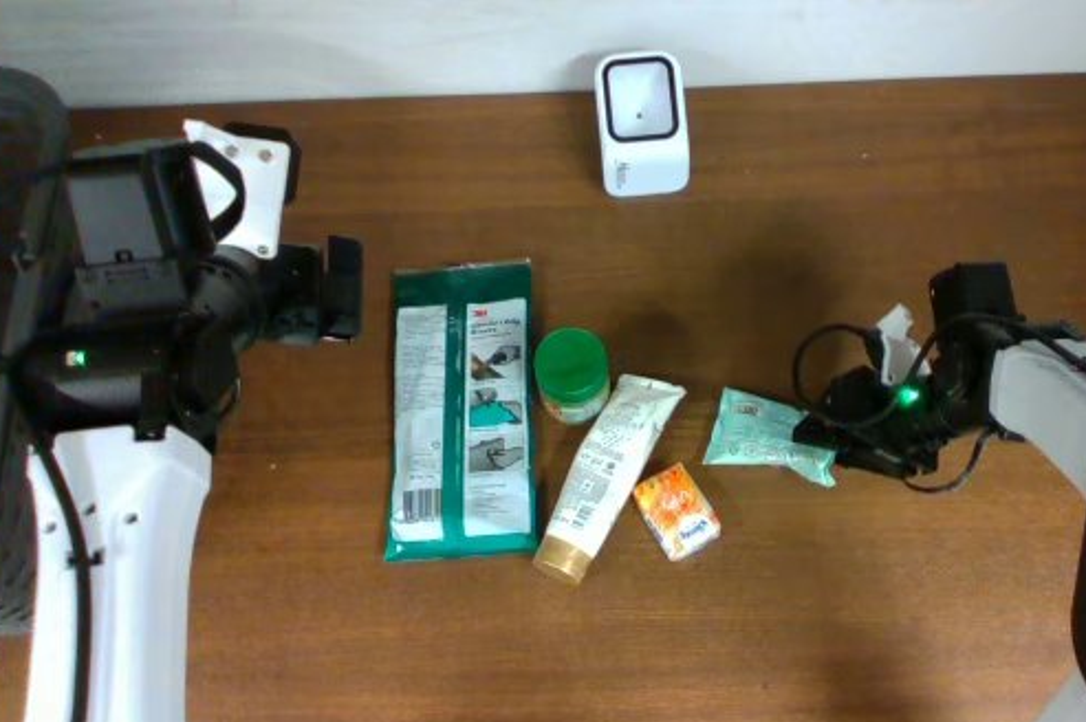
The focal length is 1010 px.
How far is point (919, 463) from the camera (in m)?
0.84
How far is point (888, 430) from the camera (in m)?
0.82
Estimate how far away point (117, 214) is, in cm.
48.4
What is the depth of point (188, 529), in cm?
46.3
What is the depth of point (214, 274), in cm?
56.4
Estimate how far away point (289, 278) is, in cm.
62.2
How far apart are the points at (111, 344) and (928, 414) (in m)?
0.58
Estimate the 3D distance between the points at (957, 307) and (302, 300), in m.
0.48
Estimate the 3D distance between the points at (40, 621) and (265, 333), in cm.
25.8
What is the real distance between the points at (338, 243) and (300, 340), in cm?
6.6
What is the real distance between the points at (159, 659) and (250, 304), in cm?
22.5
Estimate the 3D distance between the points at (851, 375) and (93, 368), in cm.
57.4
